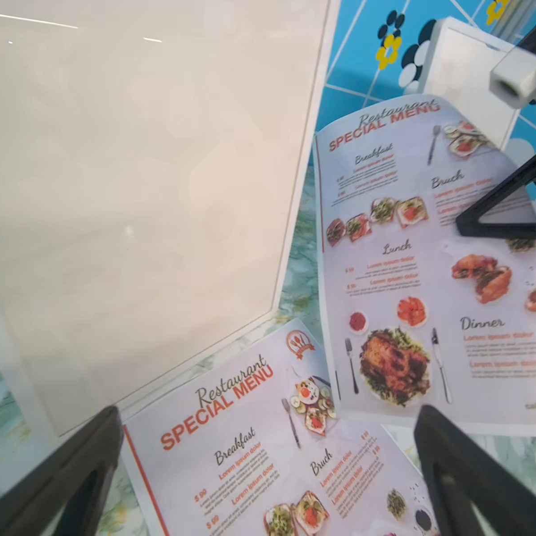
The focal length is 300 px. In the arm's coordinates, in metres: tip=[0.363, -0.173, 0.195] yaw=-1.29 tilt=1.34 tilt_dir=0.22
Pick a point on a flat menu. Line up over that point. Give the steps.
Flat menu: pixel (261, 463)
Where the gripper would land: (191, 531)
Offset right in the picture ~ 0.051 m
Offset up in the picture ~ 0.042 m
Picture right, in the arm's axes = (cos(yaw), sin(yaw)) = (cos(-1.29), sin(-1.29)) = (0.277, -0.961)
Picture up, in the arm's axes = (-sin(yaw), cos(yaw)) = (0.961, 0.277)
Move = offset right * picture right + offset up * picture up = 0.051 * (0.277, -0.961) + 0.042 * (0.961, 0.277) = (0.054, -0.037) m
Target = tip + move = (0.363, -0.173) + (0.054, -0.037) = (0.417, -0.210) m
Distance to move = sqrt(0.054**2 + (-0.037)**2) = 0.065 m
Lined up to begin with (within 0.02 m)? 0.065 >= 0.02, so no
